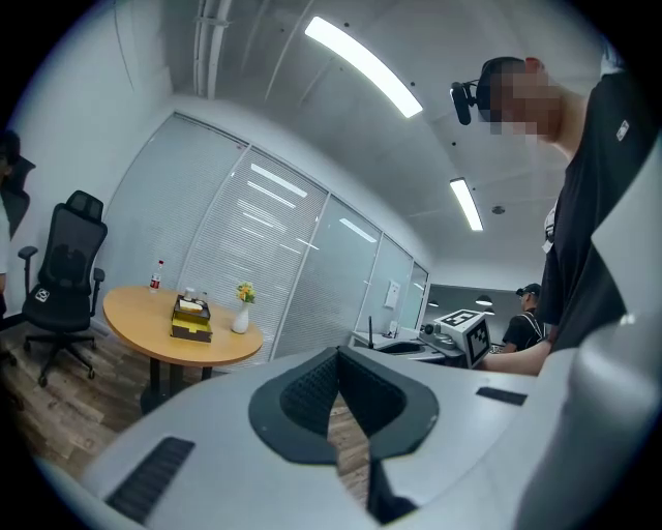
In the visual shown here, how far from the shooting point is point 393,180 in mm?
2412

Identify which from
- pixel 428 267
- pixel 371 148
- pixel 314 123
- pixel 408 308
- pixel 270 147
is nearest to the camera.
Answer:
pixel 270 147

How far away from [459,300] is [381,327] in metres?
2.117

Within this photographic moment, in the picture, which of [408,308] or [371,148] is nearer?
[371,148]

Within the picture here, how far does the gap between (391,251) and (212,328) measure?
101.68 inches

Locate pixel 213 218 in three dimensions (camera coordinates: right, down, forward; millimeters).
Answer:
(-1137, -451, 1255)

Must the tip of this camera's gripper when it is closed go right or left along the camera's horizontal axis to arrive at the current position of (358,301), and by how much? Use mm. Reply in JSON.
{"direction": "right", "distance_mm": 372}

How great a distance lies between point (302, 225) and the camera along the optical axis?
1.742m

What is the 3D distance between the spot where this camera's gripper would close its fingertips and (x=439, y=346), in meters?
0.185

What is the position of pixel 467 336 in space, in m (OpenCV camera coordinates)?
(0.184, 0.097, 0.163)

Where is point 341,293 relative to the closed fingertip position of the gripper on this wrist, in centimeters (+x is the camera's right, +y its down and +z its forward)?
(12.1, 31.4, 194.0)

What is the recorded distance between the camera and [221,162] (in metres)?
1.238

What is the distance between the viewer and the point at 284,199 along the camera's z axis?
1.619 metres

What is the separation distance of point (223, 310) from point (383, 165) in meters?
2.857

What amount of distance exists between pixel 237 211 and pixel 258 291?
83.4 centimetres

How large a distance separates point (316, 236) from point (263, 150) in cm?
117.3

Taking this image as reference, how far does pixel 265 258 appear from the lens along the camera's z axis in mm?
1536

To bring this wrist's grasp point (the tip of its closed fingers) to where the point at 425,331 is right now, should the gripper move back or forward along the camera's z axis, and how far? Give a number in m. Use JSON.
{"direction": "forward", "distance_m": 0.119}

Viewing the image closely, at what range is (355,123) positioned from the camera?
172.2 cm

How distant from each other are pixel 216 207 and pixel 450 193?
3.428 metres

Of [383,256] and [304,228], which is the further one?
[383,256]

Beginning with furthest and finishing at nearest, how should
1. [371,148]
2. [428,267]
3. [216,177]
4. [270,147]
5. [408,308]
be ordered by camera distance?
[428,267]
[408,308]
[371,148]
[270,147]
[216,177]

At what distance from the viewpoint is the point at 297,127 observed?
1630 mm

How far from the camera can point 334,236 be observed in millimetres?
1971

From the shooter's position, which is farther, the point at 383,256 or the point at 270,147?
the point at 383,256

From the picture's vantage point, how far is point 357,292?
219.1 cm

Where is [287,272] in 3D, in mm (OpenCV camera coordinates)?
(-492, 76, 1663)
